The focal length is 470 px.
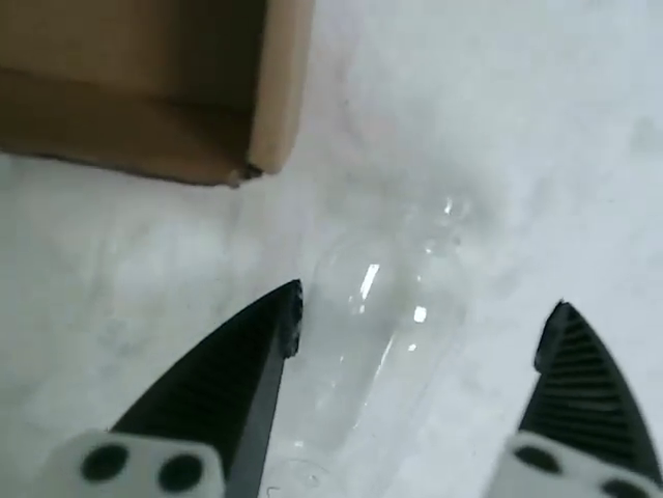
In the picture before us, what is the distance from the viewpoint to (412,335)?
0.17 meters

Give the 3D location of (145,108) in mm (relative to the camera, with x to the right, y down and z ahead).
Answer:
(-51, -37, 123)

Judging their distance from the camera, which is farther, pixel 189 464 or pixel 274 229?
pixel 274 229

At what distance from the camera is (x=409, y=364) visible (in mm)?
171

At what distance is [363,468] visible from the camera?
0.611 feet

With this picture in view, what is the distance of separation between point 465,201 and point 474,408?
0.08m

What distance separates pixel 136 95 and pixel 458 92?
0.308ft

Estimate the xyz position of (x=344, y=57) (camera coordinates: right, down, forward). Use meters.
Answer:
(0.001, -0.055, 0.135)

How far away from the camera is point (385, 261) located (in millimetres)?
157

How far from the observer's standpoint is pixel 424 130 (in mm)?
143

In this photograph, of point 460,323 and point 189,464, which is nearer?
point 189,464

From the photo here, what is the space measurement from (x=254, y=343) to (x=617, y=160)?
0.12m

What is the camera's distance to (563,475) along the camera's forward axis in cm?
7.0

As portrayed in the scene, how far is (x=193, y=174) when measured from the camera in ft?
0.27

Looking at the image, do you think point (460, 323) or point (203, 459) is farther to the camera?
point (460, 323)

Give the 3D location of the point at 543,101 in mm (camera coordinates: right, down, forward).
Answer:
(61, -45, 141)

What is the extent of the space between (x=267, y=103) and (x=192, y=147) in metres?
0.02

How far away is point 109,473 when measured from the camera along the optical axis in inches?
2.82

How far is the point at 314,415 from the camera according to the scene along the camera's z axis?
178 mm

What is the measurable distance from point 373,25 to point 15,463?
0.687 feet

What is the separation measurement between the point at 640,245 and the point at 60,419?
0.720 feet
